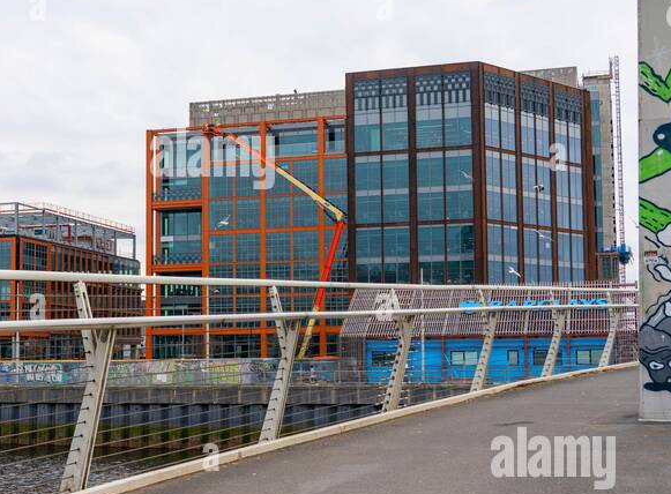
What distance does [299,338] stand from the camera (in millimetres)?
8652

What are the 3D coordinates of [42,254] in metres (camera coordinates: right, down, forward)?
(-20.02, 0.55, 72.37)

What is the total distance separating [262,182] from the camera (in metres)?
79.7

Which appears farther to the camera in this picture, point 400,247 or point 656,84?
point 400,247

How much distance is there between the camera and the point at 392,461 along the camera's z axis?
25.3 ft

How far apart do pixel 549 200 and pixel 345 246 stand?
14660 mm

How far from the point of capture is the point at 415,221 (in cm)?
7134

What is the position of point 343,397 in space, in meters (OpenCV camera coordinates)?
(0.21, 4.65, 33.84)

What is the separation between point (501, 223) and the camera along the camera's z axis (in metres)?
71.7

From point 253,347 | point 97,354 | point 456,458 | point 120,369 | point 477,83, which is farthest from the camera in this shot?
point 477,83

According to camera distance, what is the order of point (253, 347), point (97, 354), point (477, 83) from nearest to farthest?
point (97, 354) → point (253, 347) → point (477, 83)

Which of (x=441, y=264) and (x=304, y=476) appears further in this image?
(x=441, y=264)

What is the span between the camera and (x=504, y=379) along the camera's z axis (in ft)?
111

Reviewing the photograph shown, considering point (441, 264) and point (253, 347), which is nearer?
point (253, 347)

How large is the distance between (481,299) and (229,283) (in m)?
8.62

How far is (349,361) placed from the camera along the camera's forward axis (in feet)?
116

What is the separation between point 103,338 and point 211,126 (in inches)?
2886

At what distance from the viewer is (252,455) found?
779cm

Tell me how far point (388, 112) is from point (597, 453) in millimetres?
64791

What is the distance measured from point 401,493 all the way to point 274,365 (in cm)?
371

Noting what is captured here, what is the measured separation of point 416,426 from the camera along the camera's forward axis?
9.85 meters

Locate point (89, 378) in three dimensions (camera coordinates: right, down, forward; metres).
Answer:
(-1.37, 0.74, 5.97)

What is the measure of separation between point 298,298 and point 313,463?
5395 cm
